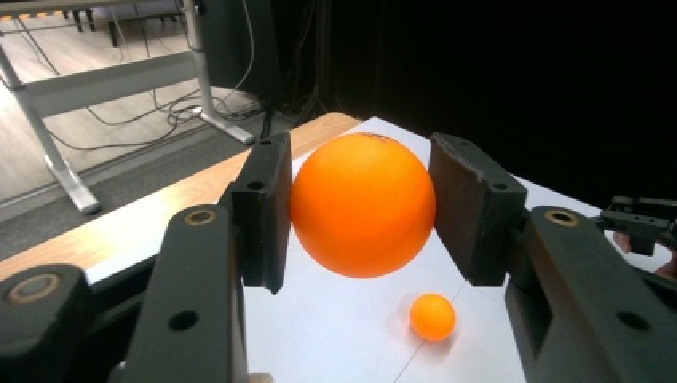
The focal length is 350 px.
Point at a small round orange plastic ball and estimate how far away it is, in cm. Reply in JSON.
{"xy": [431, 313], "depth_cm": 29.7}
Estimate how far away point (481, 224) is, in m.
0.08
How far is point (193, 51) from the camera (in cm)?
181.4
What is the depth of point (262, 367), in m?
0.29
